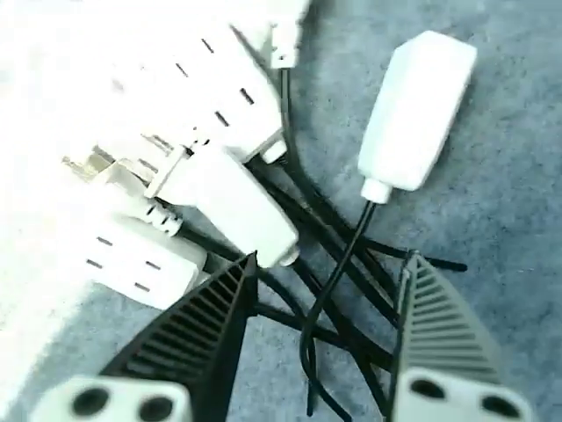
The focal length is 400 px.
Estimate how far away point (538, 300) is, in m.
0.170
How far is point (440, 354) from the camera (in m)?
0.085
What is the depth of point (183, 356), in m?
0.088
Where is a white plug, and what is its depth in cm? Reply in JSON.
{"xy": [430, 68], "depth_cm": 12.7}
